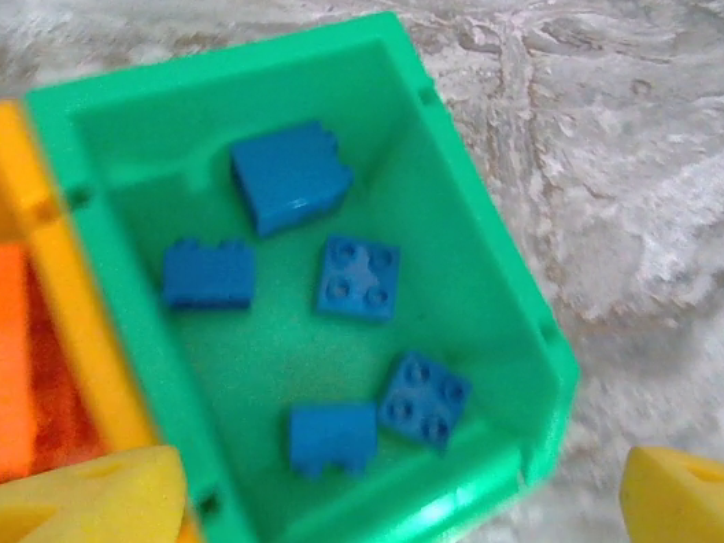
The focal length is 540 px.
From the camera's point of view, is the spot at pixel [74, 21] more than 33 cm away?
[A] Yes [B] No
[B]
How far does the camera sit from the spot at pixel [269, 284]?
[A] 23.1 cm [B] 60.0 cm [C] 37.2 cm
[A]
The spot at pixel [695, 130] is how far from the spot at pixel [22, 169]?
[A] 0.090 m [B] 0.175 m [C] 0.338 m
[C]
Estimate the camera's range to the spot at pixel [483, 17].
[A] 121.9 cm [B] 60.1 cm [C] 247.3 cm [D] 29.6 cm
[D]
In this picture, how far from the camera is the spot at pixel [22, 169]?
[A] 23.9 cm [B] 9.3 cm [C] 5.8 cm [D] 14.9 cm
[D]
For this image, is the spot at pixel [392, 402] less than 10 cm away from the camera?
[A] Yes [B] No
[B]
